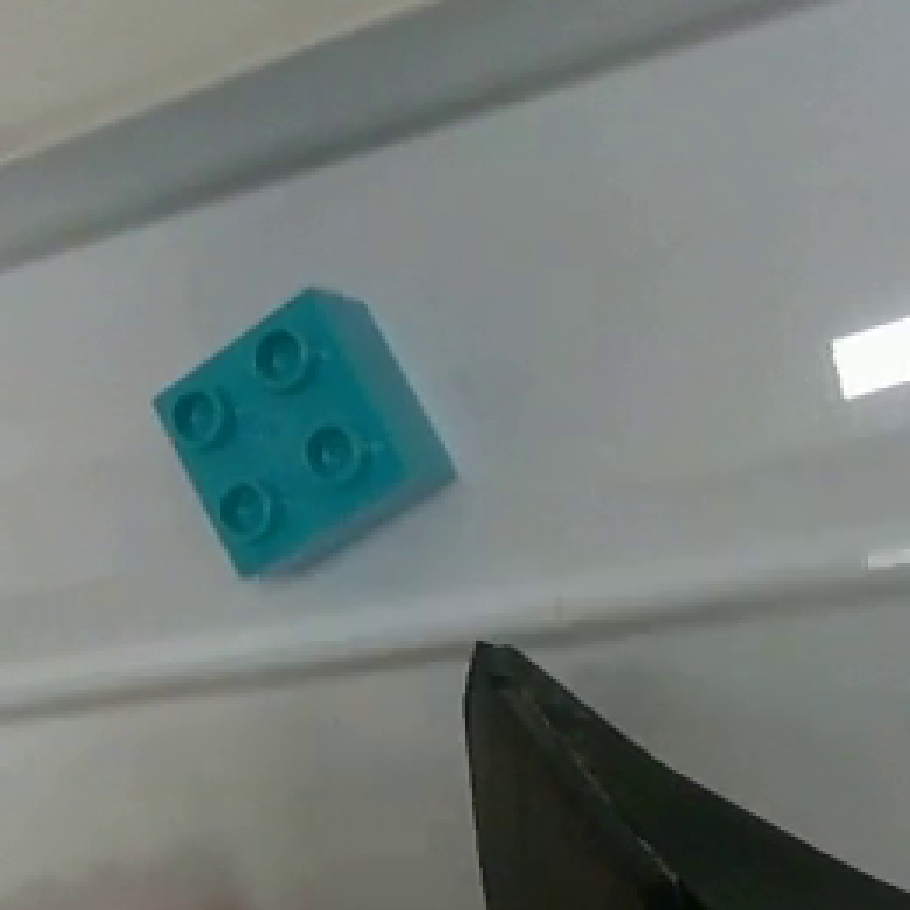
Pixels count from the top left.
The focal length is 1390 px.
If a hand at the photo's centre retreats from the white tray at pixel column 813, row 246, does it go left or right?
left
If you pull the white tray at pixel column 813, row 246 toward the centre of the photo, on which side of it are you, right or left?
left
